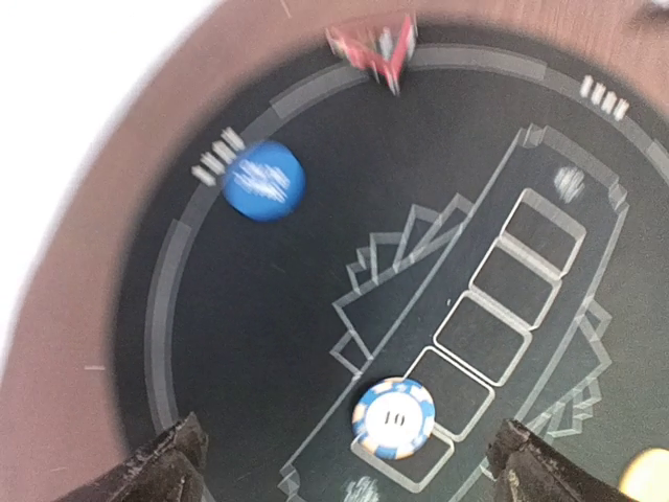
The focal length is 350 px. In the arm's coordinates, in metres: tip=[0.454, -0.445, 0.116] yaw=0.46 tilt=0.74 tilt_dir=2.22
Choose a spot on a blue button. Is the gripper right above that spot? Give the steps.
Blue button: at (263, 182)
Where the gripper would land: (374, 410)
Gap right in the image ≈ -0.068 m
Gap up in the image ≈ 0.134 m
Image right, in the arm's axes = (cos(yaw), sin(yaw)) = (cos(0.46), sin(0.46)) = (0.896, 0.444)
Image up, in the arm's axes = (-sin(yaw), cos(yaw)) = (-0.444, 0.896)
Move = gap right × image right + gap up × image up = -0.068 × (0.896, 0.444) + 0.134 × (-0.444, 0.896) = (-0.120, 0.090) m
New position = tip + move = (0.454, -0.445) + (-0.120, 0.090) = (0.334, -0.355) m
Length of the move = √((-0.120)² + 0.090²) = 0.150 m
Lined up (within 0.02 m)? 0.150 ≥ 0.02, so no
